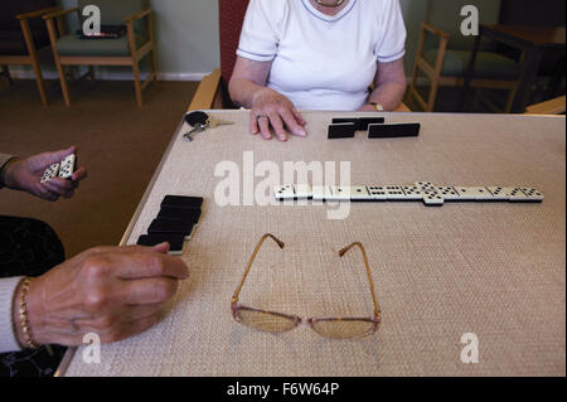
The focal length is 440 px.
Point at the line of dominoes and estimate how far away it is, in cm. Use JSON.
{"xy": [410, 194], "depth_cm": 55.7}
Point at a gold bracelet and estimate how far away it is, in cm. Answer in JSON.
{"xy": [25, 315], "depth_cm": 40.7}
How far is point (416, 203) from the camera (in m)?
0.55
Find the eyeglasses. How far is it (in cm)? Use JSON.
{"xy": [294, 320], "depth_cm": 39.8}
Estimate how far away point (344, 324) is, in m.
0.39
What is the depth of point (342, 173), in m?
0.62
